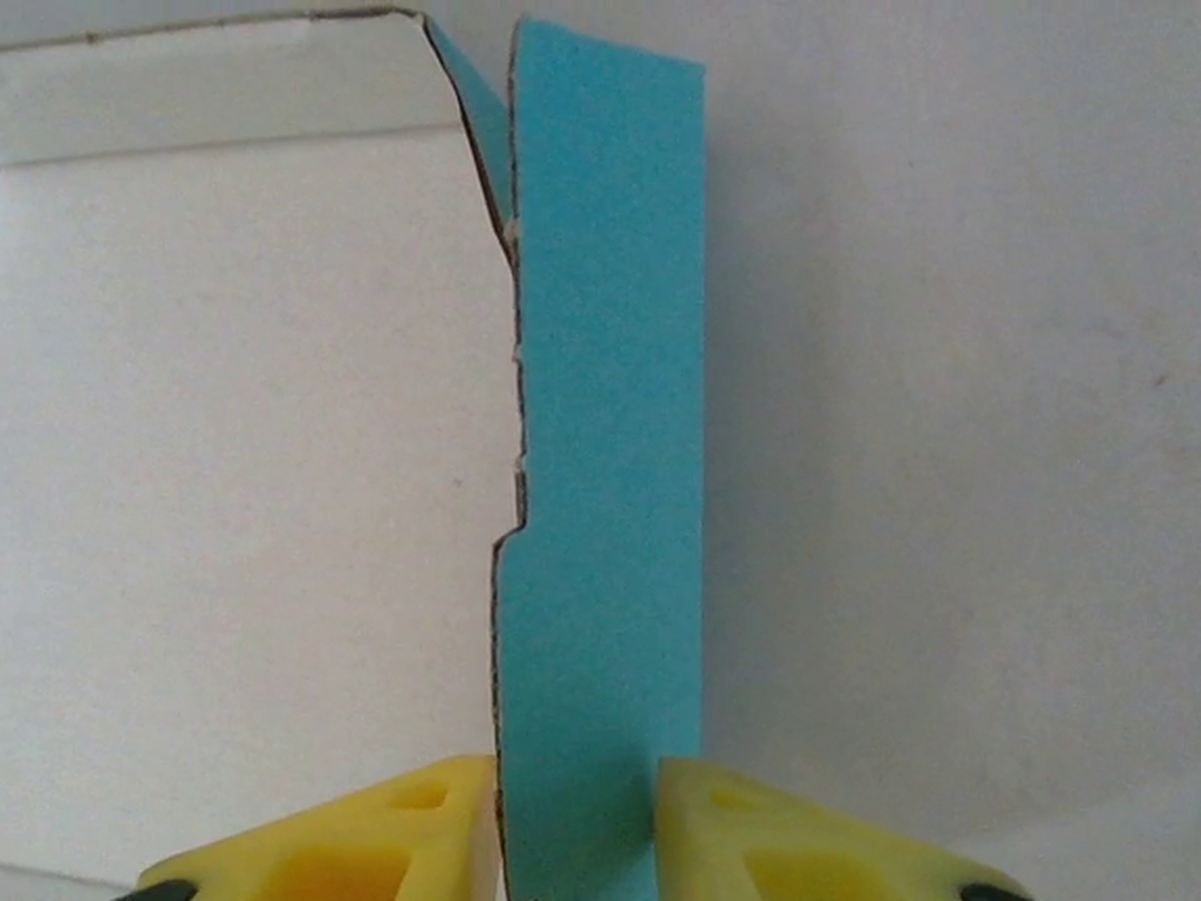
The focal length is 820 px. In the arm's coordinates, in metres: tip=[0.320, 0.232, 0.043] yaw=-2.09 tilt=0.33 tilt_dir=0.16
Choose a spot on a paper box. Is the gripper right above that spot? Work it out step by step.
Paper box: pixel (604, 421)
Going straight down, the gripper lands at: (577, 795)
Offset right in the picture ≈ 0.004 m
Offset up in the picture ≈ 0.044 m
Picture right, in the arm's axes = (cos(yaw), sin(yaw)) = (cos(-2.09), sin(-2.09)) = (-0.496, -0.868)
Picture up, in the arm's axes = (-sin(yaw), cos(yaw)) = (0.868, -0.496)
Move = offset right × picture right + offset up × picture up = 0.004 × (-0.496, -0.868) + 0.044 × (0.868, -0.496) = (0.036, -0.025) m
Target = tip + move = (0.320, 0.232) + (0.036, -0.025) = (0.356, 0.207) m
Distance to move = √(0.036² + (-0.025)²) = 0.044 m
Lined up (within 0.02 m)? 0.044 ≥ 0.02, so no
